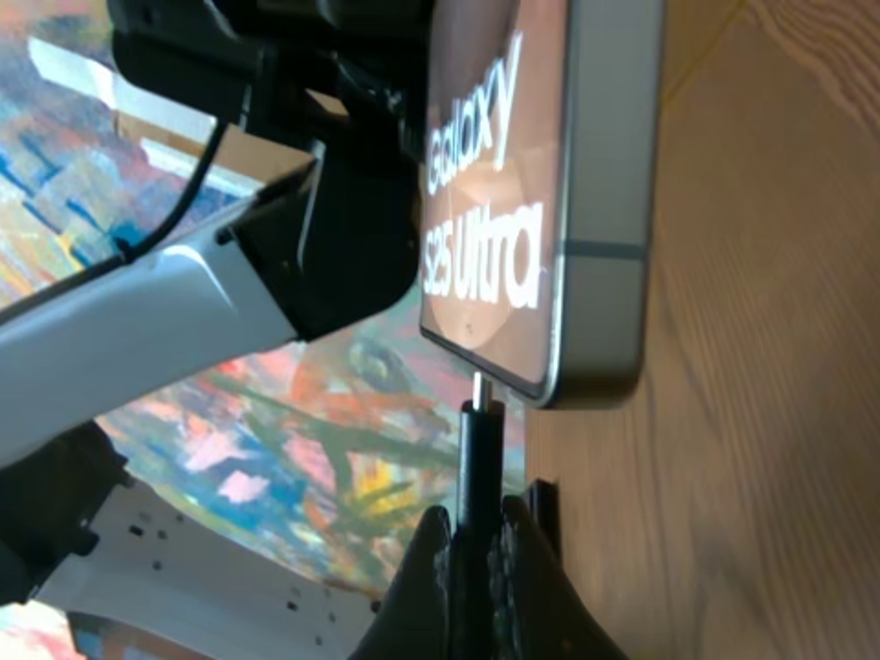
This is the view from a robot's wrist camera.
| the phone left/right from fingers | Right: 0.3 in |
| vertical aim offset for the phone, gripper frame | Up: 2.8 in |
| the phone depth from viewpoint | 2.2 in |
